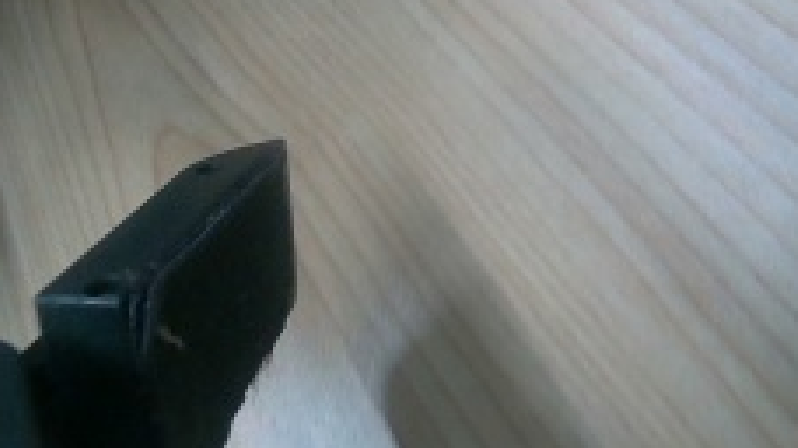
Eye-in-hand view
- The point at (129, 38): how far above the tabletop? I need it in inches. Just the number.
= 0.0
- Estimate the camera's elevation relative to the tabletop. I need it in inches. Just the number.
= 4.2
